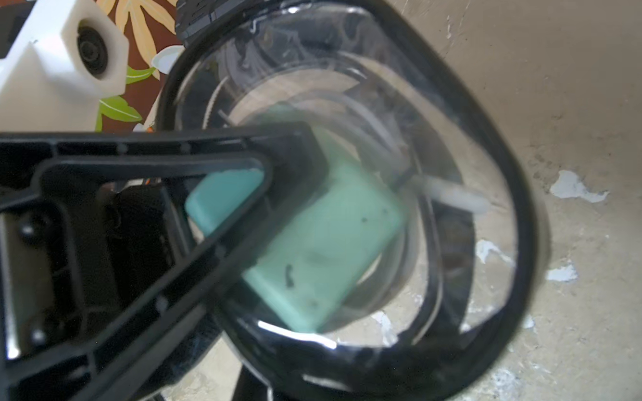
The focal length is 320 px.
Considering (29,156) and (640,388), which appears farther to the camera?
(640,388)

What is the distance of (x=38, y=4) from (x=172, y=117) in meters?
0.08

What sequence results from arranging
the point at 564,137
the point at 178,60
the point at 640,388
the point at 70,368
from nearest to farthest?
the point at 70,368 < the point at 178,60 < the point at 640,388 < the point at 564,137

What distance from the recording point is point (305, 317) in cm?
7.7

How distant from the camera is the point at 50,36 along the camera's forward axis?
94 millimetres

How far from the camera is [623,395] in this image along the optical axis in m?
0.25

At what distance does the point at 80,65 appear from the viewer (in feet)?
0.34

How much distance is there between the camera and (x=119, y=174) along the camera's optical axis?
7.5 cm

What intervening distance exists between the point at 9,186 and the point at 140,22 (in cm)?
58.4

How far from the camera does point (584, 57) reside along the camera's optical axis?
291 mm

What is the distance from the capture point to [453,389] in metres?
0.07

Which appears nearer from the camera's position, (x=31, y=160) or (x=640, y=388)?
(x=31, y=160)

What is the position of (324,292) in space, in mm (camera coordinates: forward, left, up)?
(78, 0, -19)

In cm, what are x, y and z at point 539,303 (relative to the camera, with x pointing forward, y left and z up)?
(27.1, -15.2, -6.7)

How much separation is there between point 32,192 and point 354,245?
74 millimetres

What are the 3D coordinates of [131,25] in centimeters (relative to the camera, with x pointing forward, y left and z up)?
(49.6, 33.0, 28.5)

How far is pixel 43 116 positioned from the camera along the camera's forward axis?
0.328ft

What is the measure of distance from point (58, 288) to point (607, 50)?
1.243ft

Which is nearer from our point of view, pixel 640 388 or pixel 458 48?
pixel 640 388

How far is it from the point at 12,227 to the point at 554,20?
0.39 metres

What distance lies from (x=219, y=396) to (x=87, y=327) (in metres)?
0.35

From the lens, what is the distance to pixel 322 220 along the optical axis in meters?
0.08

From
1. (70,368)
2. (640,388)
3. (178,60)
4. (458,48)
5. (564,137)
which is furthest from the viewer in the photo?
(458,48)
